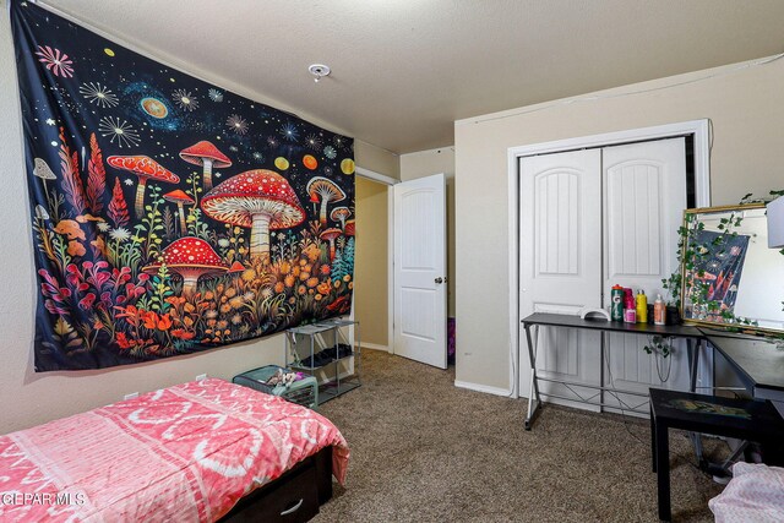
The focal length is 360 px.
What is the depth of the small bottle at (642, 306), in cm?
253.5
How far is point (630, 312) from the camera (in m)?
2.54
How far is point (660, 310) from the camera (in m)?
2.45
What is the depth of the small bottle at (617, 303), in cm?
260.0
